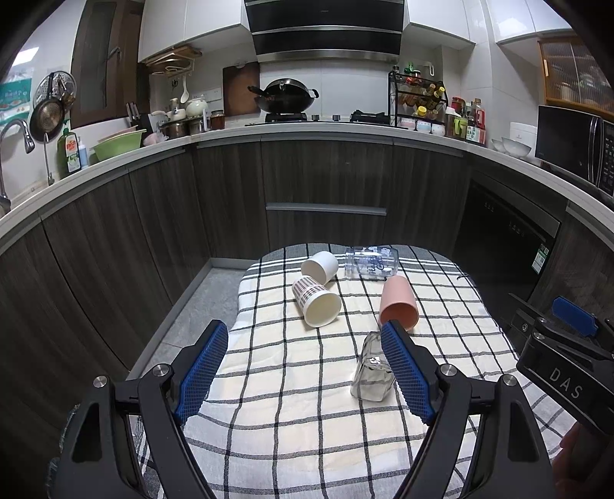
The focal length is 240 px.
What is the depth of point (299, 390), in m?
0.312
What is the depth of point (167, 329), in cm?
95.5
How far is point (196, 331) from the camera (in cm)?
100.1
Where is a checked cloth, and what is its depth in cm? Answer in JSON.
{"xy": [280, 427], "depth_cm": 26.1}
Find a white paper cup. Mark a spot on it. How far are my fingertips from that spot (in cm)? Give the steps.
Where the fingertips would meet: pixel (303, 321), depth ≈ 13.1 cm
White paper cup: pixel (321, 305), depth ≈ 40.5 cm
Forward = object depth − fingertip depth = 40.5 − 13.1 = 27.4 cm
Right of the fingertips ≈ 2.9 cm
Down from the fingertips ≈ 4.5 cm
Distance = √(forward² + right² + down²) = √(27.4² + 2.9² + 4.5²) = 27.9 cm
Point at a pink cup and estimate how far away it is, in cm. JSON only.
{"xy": [397, 304], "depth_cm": 40.1}
